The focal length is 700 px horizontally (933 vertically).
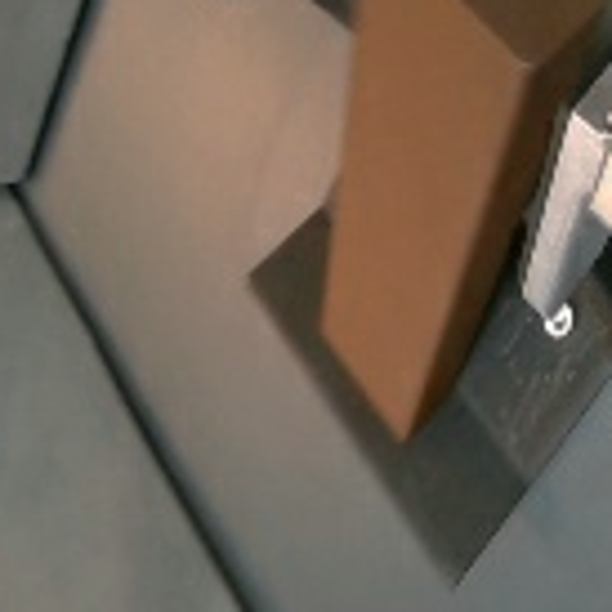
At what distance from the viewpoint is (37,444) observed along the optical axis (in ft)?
1.271

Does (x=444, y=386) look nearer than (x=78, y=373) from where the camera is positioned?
Yes

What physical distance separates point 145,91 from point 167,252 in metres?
0.064

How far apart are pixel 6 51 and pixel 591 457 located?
338mm

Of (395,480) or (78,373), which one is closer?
(395,480)

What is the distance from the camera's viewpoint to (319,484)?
326 millimetres

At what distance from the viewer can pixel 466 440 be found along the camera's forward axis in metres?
0.264

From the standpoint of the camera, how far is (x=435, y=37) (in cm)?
14.6

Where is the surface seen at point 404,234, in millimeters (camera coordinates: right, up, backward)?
(28, 15, -194)

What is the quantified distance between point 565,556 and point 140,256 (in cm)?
23.9

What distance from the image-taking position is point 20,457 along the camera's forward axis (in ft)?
1.266

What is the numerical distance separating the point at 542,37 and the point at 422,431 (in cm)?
15.3

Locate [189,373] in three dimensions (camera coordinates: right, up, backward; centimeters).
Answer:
(-5.9, -2.5, -36.9)

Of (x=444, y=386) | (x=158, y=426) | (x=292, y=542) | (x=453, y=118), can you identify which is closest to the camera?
(x=453, y=118)

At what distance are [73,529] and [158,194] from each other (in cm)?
13.6

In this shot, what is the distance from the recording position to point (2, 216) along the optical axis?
433 millimetres

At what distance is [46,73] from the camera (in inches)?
15.55

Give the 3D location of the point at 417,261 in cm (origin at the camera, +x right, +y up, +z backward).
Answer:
(3.2, 1.0, -19.4)

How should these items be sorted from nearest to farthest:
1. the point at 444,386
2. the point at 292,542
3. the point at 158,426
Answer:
the point at 444,386 < the point at 292,542 < the point at 158,426

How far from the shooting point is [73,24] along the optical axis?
1.279 feet

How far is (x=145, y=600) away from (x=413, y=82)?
268 millimetres

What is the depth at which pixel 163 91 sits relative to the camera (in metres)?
0.357

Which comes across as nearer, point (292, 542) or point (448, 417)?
point (448, 417)
